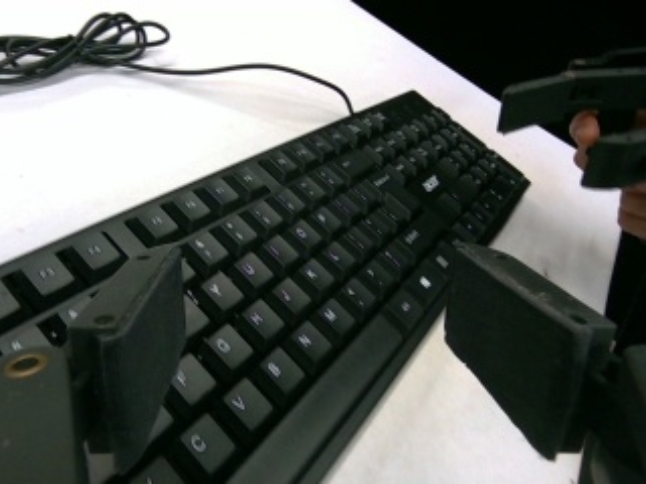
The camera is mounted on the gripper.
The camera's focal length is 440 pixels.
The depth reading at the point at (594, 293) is 13 in.
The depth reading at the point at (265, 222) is 8 in.
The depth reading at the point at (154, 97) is 11 in.
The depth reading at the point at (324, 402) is 6 in.
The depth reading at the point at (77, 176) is 8 in.
